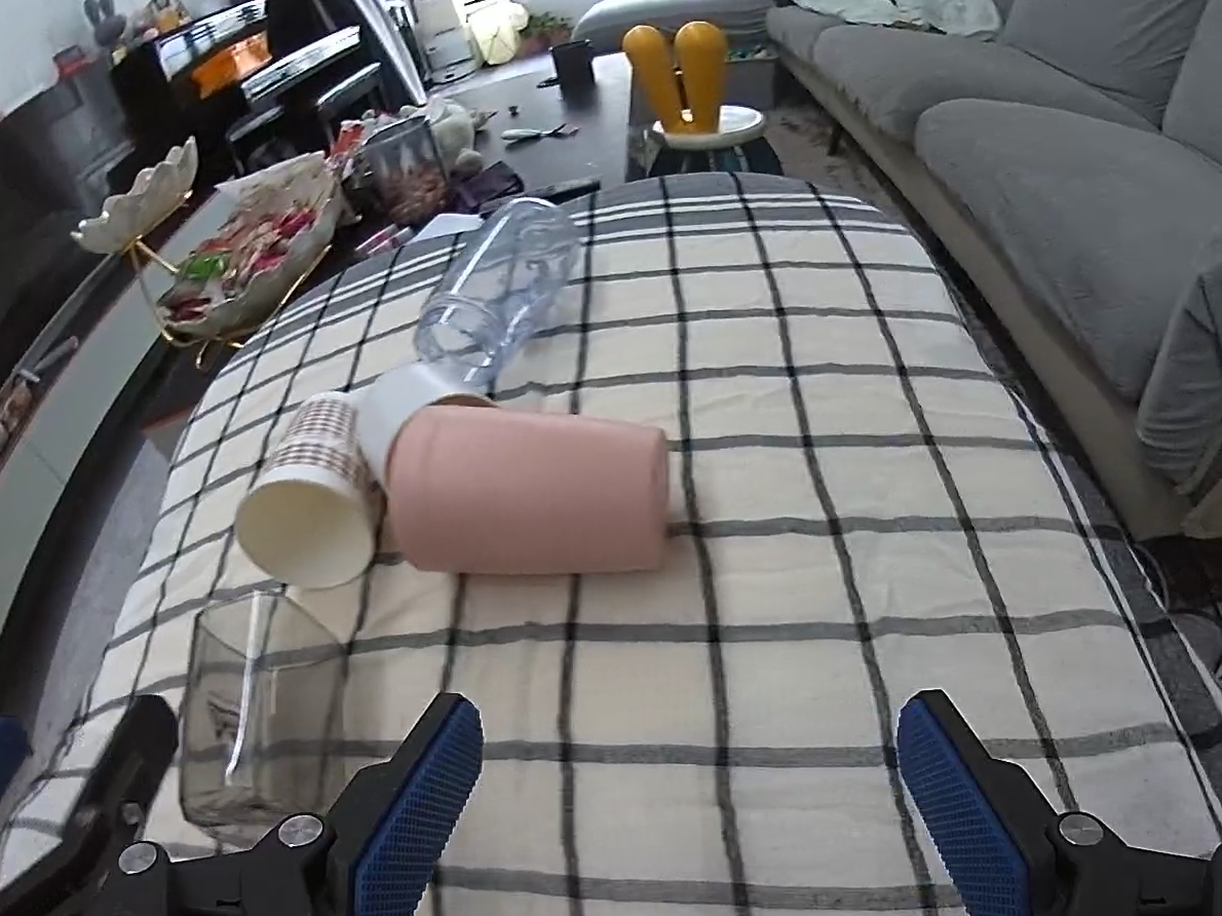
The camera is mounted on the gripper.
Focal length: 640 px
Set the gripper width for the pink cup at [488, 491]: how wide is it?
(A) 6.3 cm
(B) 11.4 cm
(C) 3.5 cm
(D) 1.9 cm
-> A
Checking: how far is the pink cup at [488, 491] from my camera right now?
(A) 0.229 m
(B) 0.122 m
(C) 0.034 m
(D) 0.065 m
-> A
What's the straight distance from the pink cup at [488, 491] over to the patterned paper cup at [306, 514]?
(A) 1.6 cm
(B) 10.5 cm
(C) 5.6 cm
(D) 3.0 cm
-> B
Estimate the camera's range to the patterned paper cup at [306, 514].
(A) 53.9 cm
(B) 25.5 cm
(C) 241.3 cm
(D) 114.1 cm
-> B
